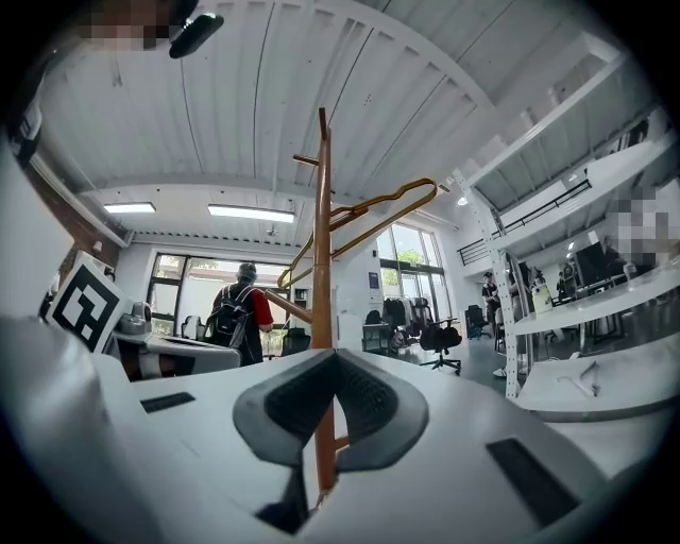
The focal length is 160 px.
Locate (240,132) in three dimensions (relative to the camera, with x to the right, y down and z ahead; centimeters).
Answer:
(-104.3, -143.9, 120.9)

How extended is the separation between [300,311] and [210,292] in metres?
3.842

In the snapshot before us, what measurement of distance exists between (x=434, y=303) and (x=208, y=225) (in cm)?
625.5

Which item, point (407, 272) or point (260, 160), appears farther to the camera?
point (407, 272)

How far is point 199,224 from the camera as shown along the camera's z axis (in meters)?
2.550

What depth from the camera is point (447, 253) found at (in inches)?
205.54

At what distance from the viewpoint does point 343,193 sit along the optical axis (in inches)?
87.62

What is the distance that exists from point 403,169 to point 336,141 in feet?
3.040

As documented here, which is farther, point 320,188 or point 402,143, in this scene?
point 402,143

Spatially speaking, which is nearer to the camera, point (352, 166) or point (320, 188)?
point (320, 188)

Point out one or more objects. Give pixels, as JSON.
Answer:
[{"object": "hanger", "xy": [393, 202]}]

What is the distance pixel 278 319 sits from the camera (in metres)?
3.322

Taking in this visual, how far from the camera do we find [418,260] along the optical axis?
193.89 inches

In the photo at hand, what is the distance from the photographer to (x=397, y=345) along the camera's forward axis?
11.481 ft

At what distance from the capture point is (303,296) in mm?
3146

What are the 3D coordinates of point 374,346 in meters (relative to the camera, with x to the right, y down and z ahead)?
(0.762, 1.727, 3.339)

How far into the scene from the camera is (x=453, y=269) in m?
5.029

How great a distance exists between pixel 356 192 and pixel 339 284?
2025mm
